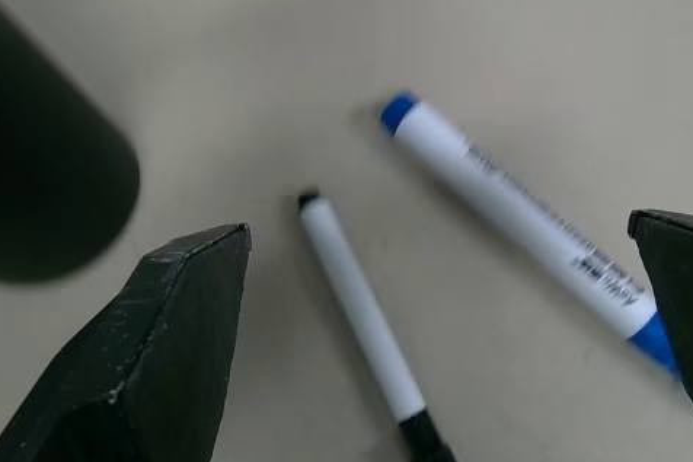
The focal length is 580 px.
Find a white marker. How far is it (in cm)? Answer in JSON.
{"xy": [418, 127], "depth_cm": 17.8}
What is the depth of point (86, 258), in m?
0.18
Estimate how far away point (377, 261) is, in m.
0.17
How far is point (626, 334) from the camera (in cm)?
15.7
